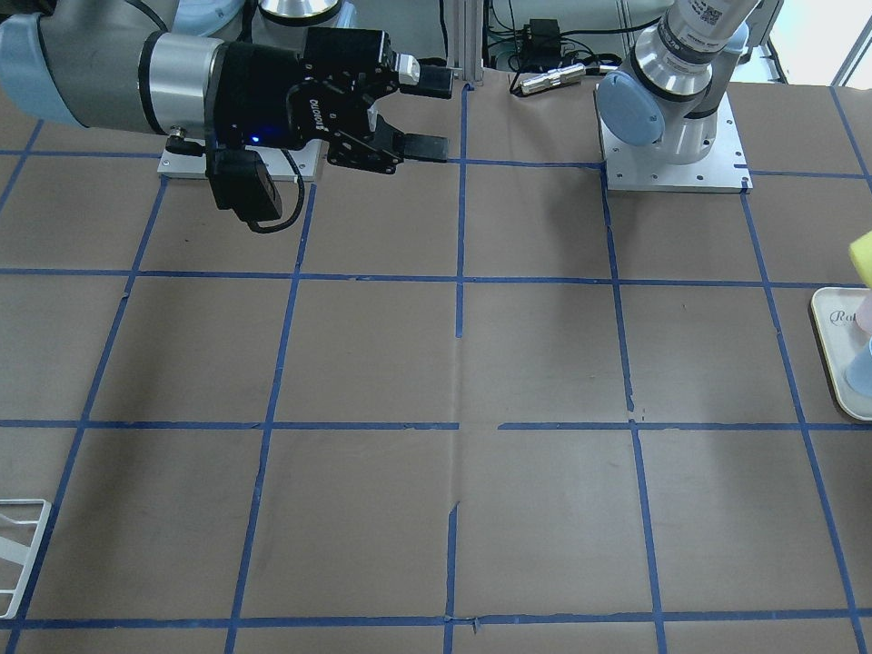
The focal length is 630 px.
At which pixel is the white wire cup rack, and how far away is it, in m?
(24, 554), 0.739 m
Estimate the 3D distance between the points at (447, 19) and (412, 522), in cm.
84.4
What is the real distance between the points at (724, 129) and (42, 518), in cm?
118.4
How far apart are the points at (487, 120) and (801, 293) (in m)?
0.613
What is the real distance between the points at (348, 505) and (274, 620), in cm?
14.9
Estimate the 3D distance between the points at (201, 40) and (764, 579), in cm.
80.5
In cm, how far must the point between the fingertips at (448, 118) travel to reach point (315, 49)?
11.4
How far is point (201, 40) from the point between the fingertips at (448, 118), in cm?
18.7
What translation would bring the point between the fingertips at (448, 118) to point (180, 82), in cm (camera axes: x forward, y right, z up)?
-5.3, -18.7, 0.8
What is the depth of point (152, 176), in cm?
104.1
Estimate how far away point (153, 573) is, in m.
0.744
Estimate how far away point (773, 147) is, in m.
1.146
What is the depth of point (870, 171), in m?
1.124
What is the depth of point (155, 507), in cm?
77.9
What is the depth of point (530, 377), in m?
0.893
